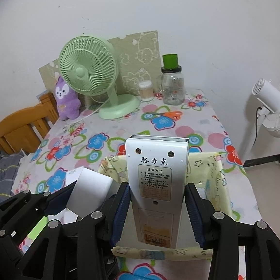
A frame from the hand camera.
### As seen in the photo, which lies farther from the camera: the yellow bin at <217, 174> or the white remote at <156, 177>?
The yellow bin, I'd say.

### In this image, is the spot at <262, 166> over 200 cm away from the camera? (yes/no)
no

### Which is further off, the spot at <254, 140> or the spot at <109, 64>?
It would be the spot at <254, 140>.

